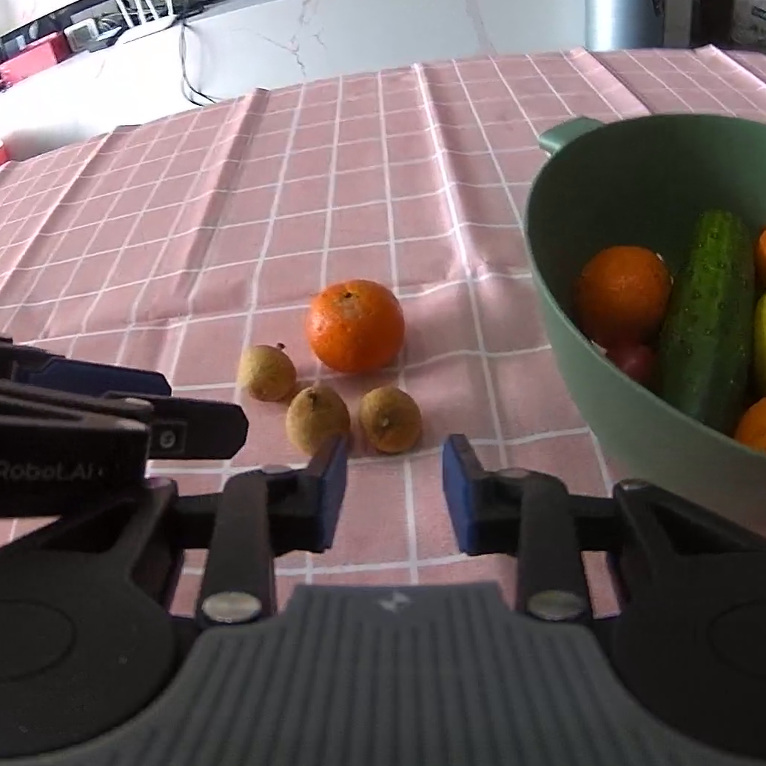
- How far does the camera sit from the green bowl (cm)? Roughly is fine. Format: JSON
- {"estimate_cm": 24}
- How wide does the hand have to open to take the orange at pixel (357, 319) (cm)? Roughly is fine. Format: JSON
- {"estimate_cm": 4}
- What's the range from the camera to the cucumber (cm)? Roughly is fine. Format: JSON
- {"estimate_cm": 18}
